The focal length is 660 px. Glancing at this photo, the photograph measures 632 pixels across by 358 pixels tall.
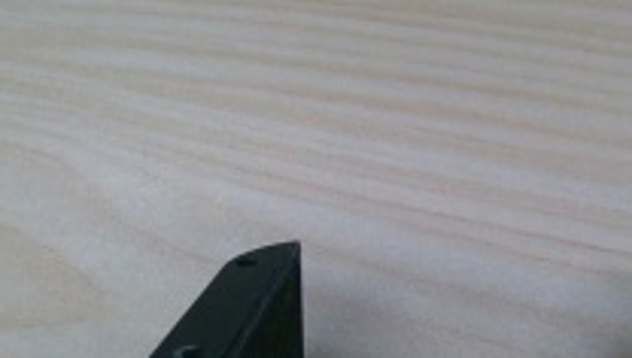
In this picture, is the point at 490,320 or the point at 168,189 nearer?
the point at 490,320

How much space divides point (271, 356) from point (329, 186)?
0.056m

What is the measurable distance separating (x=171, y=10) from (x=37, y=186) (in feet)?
0.174

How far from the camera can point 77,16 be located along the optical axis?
6.58 inches

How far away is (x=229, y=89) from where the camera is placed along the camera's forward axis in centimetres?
14.7

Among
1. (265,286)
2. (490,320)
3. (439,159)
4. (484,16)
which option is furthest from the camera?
(484,16)

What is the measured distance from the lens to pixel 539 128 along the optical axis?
0.131 meters

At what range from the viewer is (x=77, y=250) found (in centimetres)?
12.7

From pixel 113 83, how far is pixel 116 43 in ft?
0.040

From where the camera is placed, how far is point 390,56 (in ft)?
0.485

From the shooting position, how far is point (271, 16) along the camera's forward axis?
0.524ft

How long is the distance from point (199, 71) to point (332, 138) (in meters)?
0.036

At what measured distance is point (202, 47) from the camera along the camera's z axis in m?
0.156

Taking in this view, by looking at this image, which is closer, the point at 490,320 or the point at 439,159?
the point at 490,320

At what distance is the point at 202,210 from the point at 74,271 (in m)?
0.025

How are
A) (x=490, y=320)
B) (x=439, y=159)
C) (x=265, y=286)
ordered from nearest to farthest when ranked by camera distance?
1. (x=265, y=286)
2. (x=490, y=320)
3. (x=439, y=159)

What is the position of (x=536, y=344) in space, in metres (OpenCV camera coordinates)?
(0.036, 0.027, 0.104)

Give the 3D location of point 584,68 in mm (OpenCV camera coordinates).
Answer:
(58, -24, 139)

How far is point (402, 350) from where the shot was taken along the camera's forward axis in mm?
107

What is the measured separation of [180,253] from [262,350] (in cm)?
5.4

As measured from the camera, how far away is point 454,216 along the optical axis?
12.1 cm

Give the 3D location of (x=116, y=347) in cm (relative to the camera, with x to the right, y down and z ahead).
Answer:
(-3.3, 2.8, 11.4)

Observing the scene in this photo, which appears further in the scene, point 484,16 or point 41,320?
point 484,16
